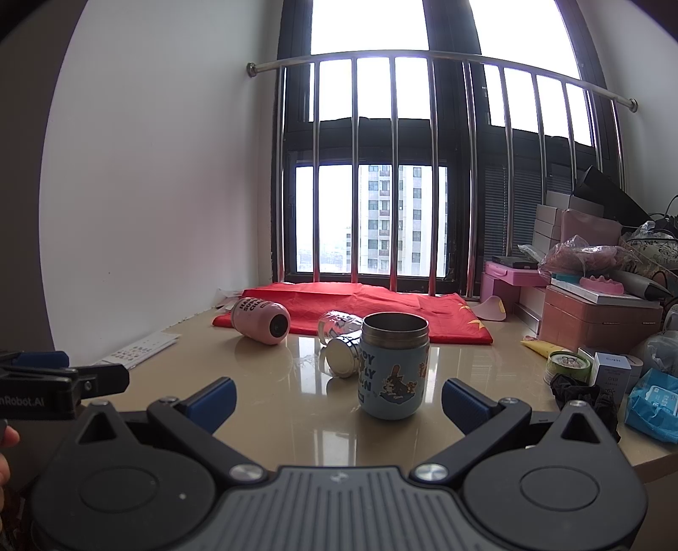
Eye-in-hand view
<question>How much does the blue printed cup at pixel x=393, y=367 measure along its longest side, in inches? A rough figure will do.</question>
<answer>Somewhere around 5 inches.</answer>
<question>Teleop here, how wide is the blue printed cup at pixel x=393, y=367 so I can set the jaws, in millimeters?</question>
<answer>77 millimeters wide.</answer>
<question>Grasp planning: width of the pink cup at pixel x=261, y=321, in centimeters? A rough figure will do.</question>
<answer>Best guess: 8 centimeters.</answer>
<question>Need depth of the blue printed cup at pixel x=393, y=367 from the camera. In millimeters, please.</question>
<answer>Maybe 330 millimeters.</answer>
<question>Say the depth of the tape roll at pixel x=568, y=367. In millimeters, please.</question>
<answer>Close to 384 millimeters.</answer>
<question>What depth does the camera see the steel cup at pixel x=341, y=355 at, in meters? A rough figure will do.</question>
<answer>Roughly 0.46 meters from the viewpoint.</answer>
